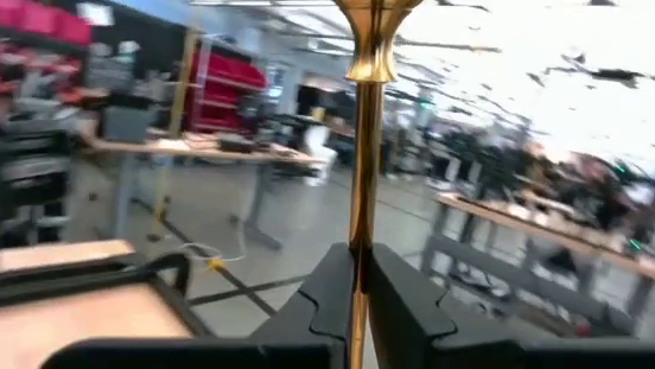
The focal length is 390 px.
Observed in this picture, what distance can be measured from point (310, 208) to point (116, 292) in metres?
3.82

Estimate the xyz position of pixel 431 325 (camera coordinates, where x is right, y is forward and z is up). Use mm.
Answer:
(17, 62, -23)

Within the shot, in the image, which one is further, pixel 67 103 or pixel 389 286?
pixel 67 103

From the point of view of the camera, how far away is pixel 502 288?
8.499ft

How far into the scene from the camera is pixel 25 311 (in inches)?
21.05

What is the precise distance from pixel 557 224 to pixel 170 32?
413.7cm

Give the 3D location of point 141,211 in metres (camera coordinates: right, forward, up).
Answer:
(-1.558, 3.176, -0.229)

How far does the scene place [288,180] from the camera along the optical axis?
5.11 metres

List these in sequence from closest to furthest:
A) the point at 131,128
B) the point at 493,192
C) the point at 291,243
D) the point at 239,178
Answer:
the point at 131,128 < the point at 493,192 < the point at 291,243 < the point at 239,178

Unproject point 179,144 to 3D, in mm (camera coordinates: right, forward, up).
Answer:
(-932, 2406, 254)

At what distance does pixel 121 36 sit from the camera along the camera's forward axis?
12.935ft

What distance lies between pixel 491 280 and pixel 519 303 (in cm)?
22.2

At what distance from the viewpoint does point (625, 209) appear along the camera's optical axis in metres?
2.39

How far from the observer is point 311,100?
5485 mm

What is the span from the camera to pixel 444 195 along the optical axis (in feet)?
8.37

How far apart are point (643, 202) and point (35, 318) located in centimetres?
295.6

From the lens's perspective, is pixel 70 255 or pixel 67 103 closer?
pixel 70 255

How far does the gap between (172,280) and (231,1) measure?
4.86m

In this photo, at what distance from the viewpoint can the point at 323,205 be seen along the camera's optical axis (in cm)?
461.8

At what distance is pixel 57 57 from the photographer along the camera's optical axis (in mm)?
1828

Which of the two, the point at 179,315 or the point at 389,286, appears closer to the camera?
the point at 389,286

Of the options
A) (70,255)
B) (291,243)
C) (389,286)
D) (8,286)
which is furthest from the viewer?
(291,243)

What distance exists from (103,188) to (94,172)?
488mm
